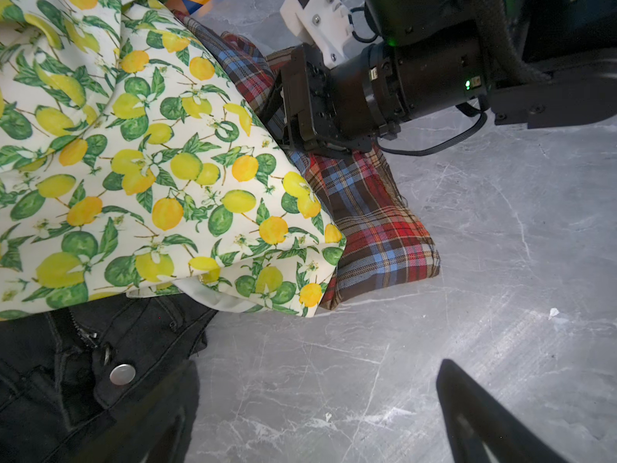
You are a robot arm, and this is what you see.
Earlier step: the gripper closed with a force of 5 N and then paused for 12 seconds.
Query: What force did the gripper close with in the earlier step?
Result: The gripper closed with a force of 5 N.
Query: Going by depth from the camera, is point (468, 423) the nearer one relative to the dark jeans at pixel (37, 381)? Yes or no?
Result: Yes
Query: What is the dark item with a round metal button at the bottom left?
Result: It is a pair of black denim jeans.
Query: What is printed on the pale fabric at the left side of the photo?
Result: Lemons and green leaves
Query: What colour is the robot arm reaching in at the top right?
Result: Black
